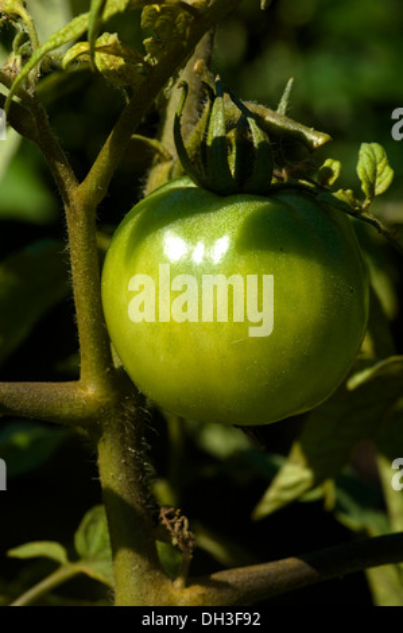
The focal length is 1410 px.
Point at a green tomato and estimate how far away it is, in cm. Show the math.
Position in the image: (235, 302)
Opposite edges: (103, 283), (367, 318)
Size in the image = sqrt((367 - 103)**2 + (318 - 283)**2) = 266 px
Real size ~ 6.9 cm
Depth = focal length * real size / size in the image = 1410 * 6.9 / 266 = 36.6 cm
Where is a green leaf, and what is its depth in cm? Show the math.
Position in the image: (49, 47)
Opposite edges: (4, 107), (88, 14)
Size in the image = sqrt((88 - 4)**2 + (107 - 14)**2) = 125 px
Real size ~ 2.9 cm
Depth = focal length * real size / size in the image = 1410 * 2.9 / 125 = 32.7 cm
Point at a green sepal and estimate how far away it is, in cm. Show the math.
Position in the image: (219, 148)
Opposite edges: (216, 80), (220, 193)
Size in the image = sqrt((220 - 216)**2 + (193 - 80)**2) = 113 px
Real size ~ 3.0 cm
Depth = focal length * real size / size in the image = 1410 * 3.0 / 113 = 37.4 cm
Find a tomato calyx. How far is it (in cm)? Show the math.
Position in the image: (225, 147)
Opposite edges: (183, 82), (259, 194)
Size in the image = sqrt((259 - 183)**2 + (194 - 82)**2) = 135 px
Real size ~ 3.6 cm
Depth = focal length * real size / size in the image = 1410 * 3.6 / 135 = 37.6 cm
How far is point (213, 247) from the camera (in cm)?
36.0
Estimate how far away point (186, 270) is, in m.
0.359
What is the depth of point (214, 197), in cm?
37.2
